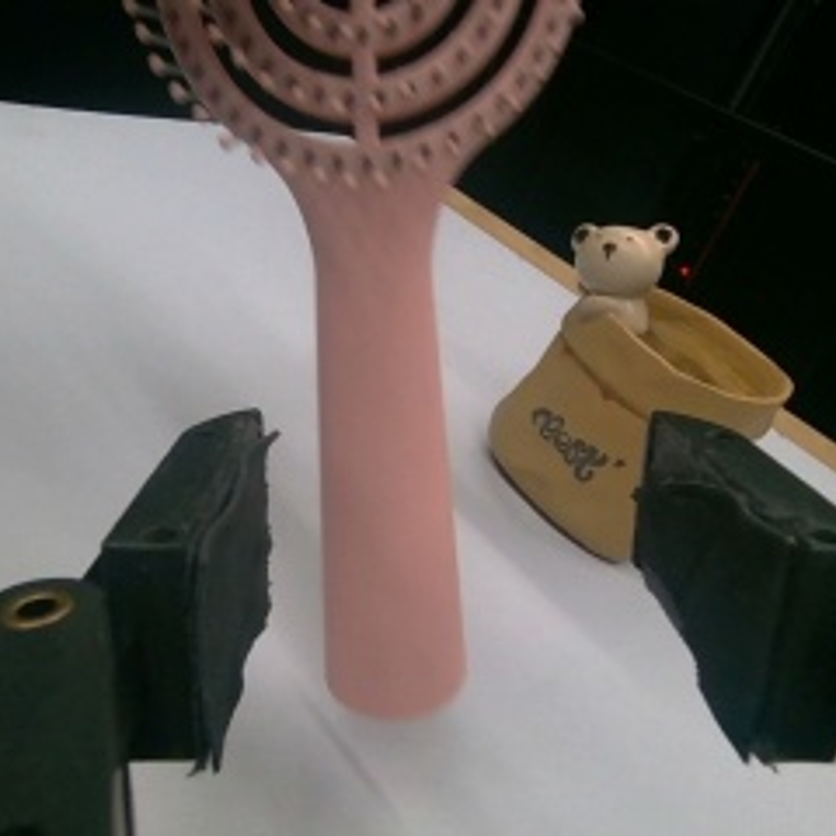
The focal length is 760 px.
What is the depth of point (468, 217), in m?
0.588
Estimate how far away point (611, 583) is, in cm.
26.4
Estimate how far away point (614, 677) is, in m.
0.227
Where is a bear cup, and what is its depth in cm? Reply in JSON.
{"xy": [625, 426], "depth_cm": 24.7}
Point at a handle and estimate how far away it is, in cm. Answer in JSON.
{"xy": [388, 433], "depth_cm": 13.8}
